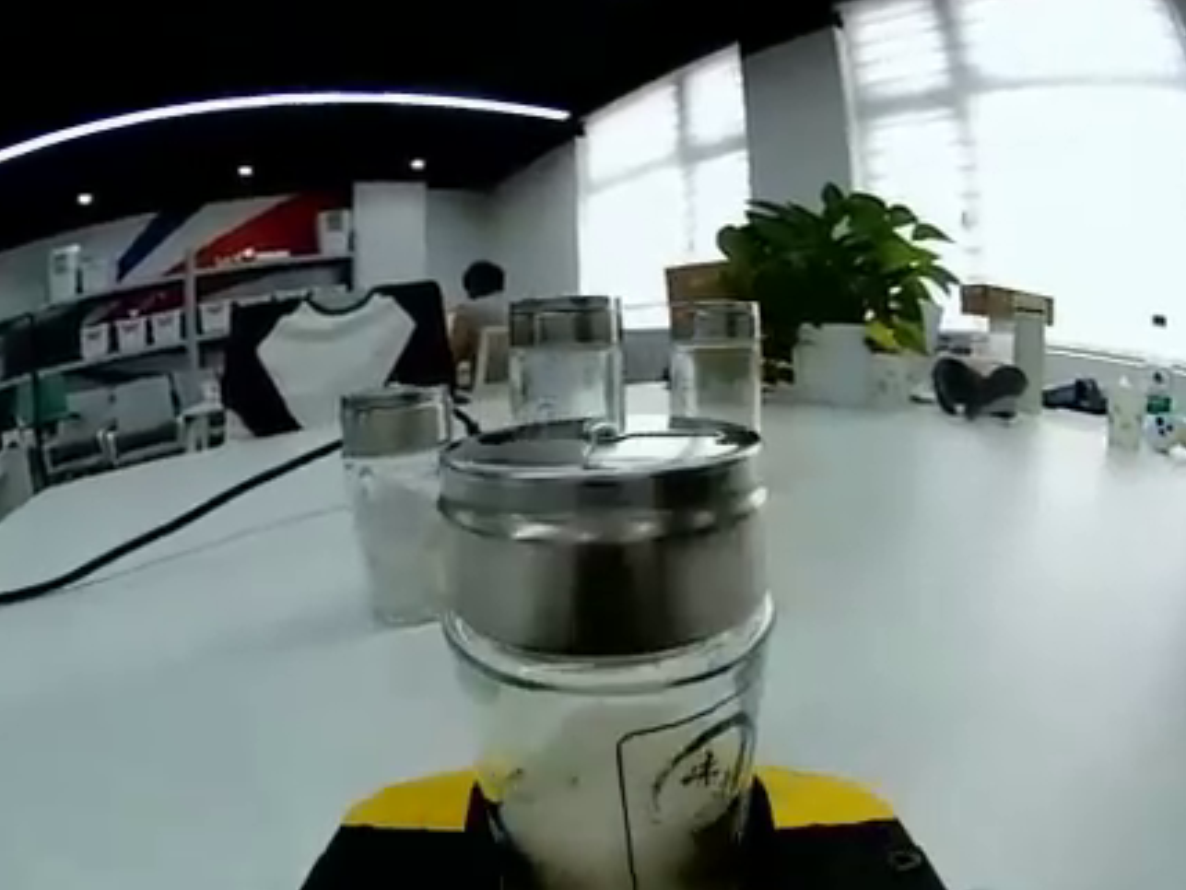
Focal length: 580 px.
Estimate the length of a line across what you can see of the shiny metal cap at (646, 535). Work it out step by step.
Actual span ~ 4.1 cm
Edges: (449, 541), (762, 533)
Span in pixels = sqrt((762 - 449)**2 + (541 - 533)**2) = 313 px
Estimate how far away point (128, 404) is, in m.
2.834
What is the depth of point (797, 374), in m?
0.877
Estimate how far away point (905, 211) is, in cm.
71.4
